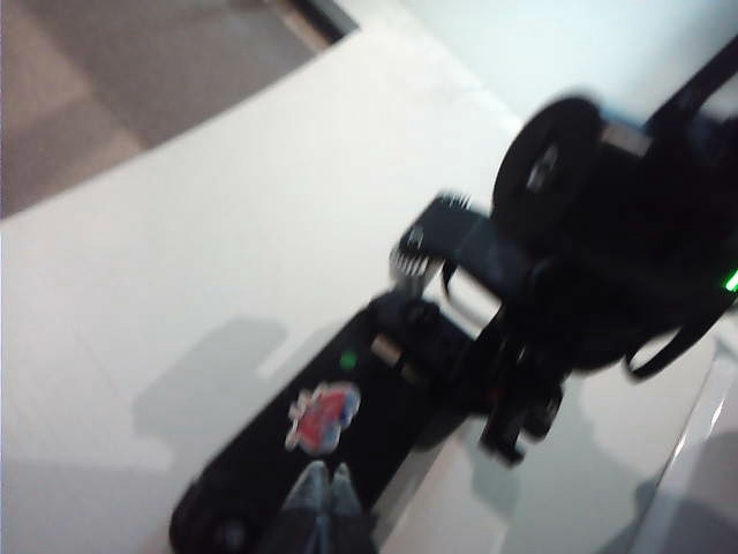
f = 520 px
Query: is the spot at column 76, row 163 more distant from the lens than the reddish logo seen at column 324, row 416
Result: yes
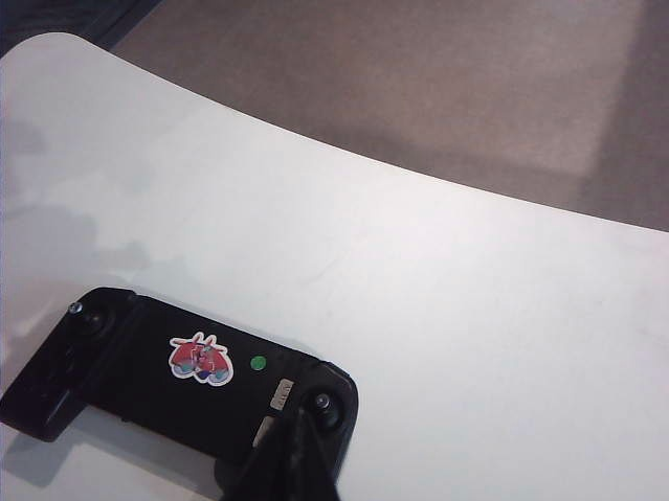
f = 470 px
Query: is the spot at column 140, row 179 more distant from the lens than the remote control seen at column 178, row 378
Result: yes
